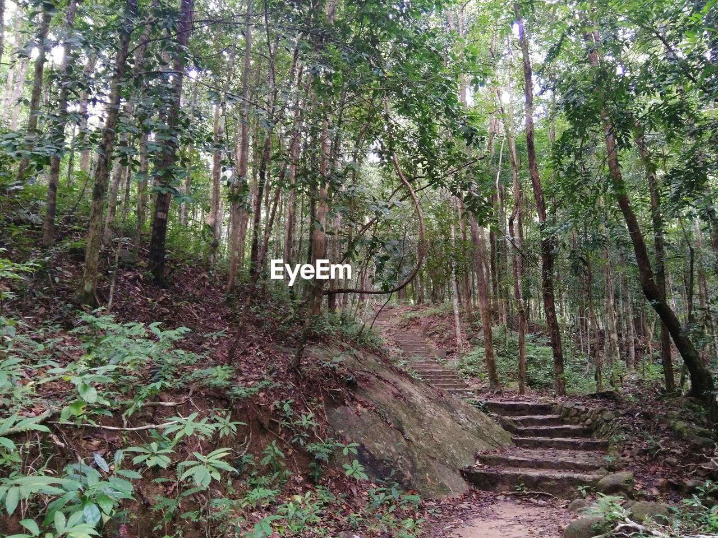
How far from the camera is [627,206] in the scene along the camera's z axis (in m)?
8.16

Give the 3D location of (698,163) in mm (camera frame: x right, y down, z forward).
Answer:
(5256, -1630, 6445)

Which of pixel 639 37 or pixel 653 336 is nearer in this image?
pixel 639 37

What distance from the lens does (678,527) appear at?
388cm

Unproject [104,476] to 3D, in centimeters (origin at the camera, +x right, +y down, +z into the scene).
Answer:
(-171, 140, 280)

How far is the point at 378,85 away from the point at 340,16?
10.2ft

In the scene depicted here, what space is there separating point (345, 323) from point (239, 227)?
316 centimetres

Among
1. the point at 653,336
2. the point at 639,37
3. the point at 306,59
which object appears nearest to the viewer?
the point at 306,59

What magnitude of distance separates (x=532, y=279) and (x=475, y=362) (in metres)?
3.59

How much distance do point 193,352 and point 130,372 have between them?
1.45 metres

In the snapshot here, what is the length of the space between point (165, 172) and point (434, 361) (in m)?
13.4

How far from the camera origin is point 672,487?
19.6 ft

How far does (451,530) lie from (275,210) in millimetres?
5137

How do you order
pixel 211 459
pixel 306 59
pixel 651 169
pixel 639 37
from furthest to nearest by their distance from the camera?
pixel 651 169 > pixel 639 37 > pixel 306 59 > pixel 211 459

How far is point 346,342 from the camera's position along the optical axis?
8250 millimetres

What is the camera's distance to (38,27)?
5066 mm

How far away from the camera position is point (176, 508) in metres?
3.17

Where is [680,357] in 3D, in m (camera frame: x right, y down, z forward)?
(12.57, 3.48, 16.28)

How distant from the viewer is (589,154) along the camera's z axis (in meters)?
7.93

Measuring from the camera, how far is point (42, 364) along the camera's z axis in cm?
302

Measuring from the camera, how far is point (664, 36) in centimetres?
643

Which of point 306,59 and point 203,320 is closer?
point 306,59

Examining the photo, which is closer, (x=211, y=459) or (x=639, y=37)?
(x=211, y=459)
